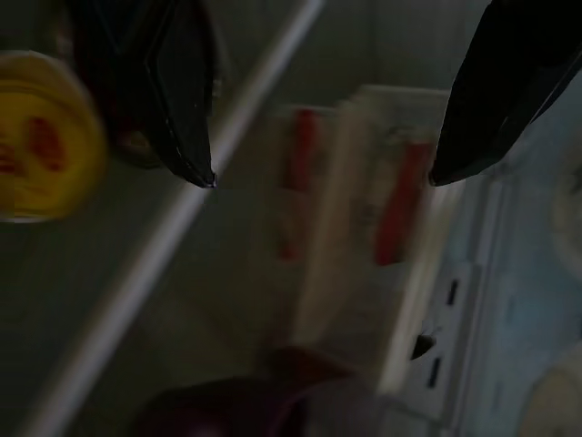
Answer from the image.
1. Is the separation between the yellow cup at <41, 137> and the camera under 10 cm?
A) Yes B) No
B
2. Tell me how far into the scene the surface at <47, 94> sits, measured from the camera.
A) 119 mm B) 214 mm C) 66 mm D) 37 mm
B
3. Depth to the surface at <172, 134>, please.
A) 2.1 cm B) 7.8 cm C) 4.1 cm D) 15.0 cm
B
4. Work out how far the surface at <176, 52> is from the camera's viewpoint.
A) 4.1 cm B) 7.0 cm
B
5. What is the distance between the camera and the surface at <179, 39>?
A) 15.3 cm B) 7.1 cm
B
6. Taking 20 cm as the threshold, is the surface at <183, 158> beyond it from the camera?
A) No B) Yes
A
